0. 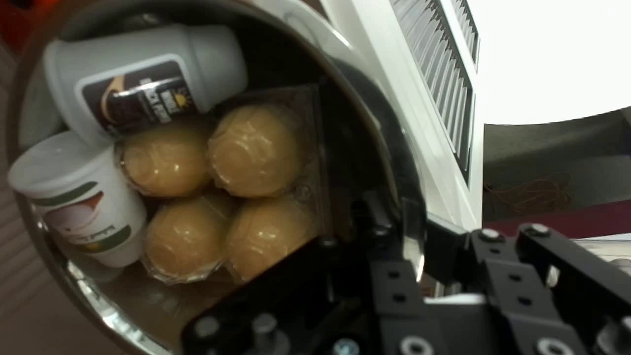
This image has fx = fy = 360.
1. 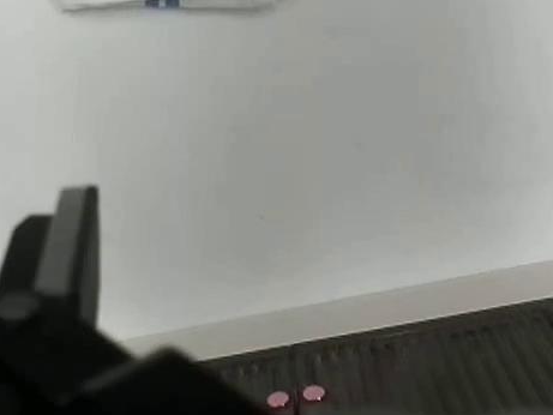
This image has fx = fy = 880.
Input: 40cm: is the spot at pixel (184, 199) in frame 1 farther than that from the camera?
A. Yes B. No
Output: A.
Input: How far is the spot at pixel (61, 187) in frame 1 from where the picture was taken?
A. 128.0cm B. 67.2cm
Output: B.
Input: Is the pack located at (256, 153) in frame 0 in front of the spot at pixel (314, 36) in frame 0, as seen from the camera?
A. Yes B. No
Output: B.
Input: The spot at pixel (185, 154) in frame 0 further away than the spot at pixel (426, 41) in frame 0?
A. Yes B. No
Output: B.
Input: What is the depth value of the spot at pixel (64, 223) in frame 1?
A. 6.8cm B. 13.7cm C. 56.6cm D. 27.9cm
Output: B.
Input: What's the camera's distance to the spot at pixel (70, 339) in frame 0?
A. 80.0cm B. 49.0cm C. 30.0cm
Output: C.
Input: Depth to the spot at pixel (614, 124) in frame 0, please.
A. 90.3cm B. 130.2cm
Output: B.
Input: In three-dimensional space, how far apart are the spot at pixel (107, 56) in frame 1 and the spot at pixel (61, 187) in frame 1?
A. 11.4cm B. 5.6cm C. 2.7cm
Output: A.
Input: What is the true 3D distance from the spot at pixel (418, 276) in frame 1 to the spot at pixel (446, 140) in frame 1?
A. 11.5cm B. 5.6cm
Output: A.
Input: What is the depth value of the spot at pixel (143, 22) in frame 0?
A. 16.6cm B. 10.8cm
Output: A.
